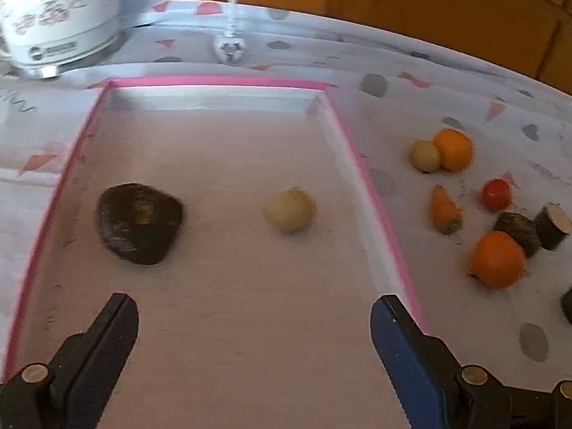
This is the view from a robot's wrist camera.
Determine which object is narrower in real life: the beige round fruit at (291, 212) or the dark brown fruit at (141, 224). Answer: beige round fruit
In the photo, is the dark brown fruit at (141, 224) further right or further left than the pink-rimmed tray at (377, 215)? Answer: left
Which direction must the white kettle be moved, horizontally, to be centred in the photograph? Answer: right
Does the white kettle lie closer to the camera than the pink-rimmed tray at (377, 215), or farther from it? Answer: farther
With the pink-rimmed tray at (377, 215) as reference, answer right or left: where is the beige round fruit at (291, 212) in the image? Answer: left
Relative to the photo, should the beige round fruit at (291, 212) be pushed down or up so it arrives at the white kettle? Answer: up
